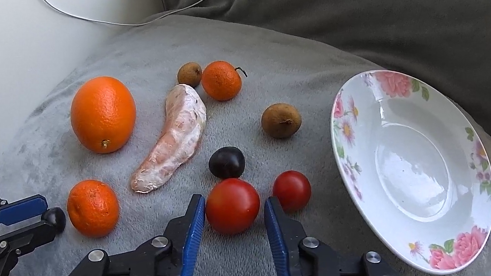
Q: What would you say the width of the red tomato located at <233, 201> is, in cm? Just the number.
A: 2.8
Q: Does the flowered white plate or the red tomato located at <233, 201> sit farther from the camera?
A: flowered white plate
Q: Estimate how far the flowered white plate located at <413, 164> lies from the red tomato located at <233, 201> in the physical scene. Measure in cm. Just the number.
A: 15.1
